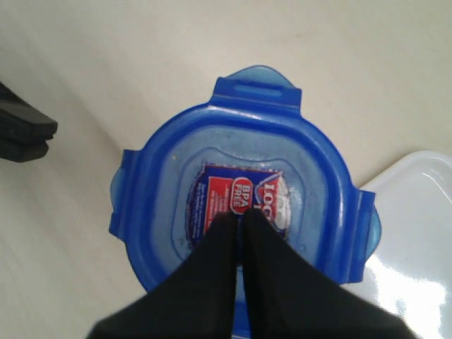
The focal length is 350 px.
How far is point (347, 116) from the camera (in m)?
0.296
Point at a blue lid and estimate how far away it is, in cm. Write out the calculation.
Location: (248, 137)
Edges: (112, 181), (348, 172)
Size in the image = √((348 − 112)² + (181 − 172)²) = 236 px
True size ≈ 8.6 cm
Distance = focal length × true size ÷ size in the image = 350 × 8.6 ÷ 236 = 12.8 cm
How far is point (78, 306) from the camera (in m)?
0.306
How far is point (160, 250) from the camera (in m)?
0.125
